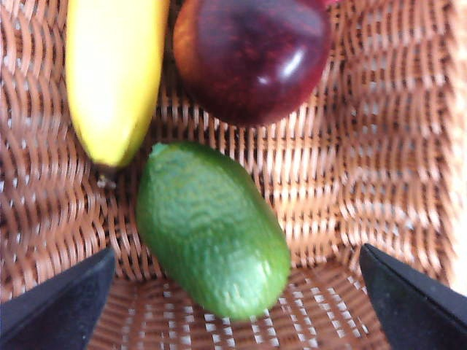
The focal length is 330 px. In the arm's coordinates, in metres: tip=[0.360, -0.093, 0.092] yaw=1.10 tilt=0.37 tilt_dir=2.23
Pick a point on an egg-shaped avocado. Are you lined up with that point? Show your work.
Egg-shaped avocado: at (211, 230)
Going straight down, the gripper lands at: (239, 251)
Error right in the image ≈ -0.011 m
Error up in the image ≈ 0.008 m
Image right, in the arm's axes = (cos(yaw), sin(yaw)) = (cos(1.10), sin(1.10)) = (0.454, 0.891)
Image up, in the arm's axes = (-sin(yaw), cos(yaw)) = (-0.891, 0.454)
Move = error right × image right + error up × image up = -0.011 × (0.454, 0.891) + 0.008 × (-0.891, 0.454) = (-0.012, -0.006) m
Target = tip + move = (0.360, -0.093) + (-0.012, -0.006) = (0.348, -0.099) m
Distance to move = √((-0.012)² + (-0.006)²) = 0.013 m
Lined up (within 0.02 m)? 0.013 < 0.02, so yes
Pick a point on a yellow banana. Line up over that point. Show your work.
Yellow banana: at (114, 73)
Going straight down, the gripper lands at: (239, 251)
Error right in the image ≈ -0.048 m
Error up in the image ≈ 0.071 m
Image right, in the arm's axes = (cos(yaw), sin(yaw)) = (cos(1.10), sin(1.10)) = (0.454, 0.891)
Image up, in the arm's axes = (-sin(yaw), cos(yaw)) = (-0.891, 0.454)
Move = error right × image right + error up × image up = -0.048 × (0.454, 0.891) + 0.071 × (-0.891, 0.454) = (-0.085, -0.011) m
Target = tip + move = (0.360, -0.093) + (-0.085, -0.011) = (0.275, -0.104) m
Distance to move = √((-0.085)² + (-0.011)²) = 0.086 m
Lined up already (within 0.02 m)? 0.086 ≥ 0.02, so no
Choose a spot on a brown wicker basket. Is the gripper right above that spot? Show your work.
Brown wicker basket: at (379, 146)
Going straight down, the gripper lands at: (239, 251)
Error right in the image ≈ 0.076 m
Error up in the image ≈ 0.043 m
Image right, in the arm's axes = (cos(yaw), sin(yaw)) = (cos(1.10), sin(1.10)) = (0.454, 0.891)
Image up, in the arm's axes = (-sin(yaw), cos(yaw)) = (-0.891, 0.454)
Move = error right × image right + error up × image up = 0.076 × (0.454, 0.891) + 0.043 × (-0.891, 0.454) = (-0.004, 0.087) m
Target = tip + move = (0.360, -0.093) + (-0.004, 0.087) = (0.356, -0.006) m
Distance to move = √((-0.004)² + 0.087²) = 0.087 m
Lined up (within 0.02 m)? 0.087 ≥ 0.02, so no
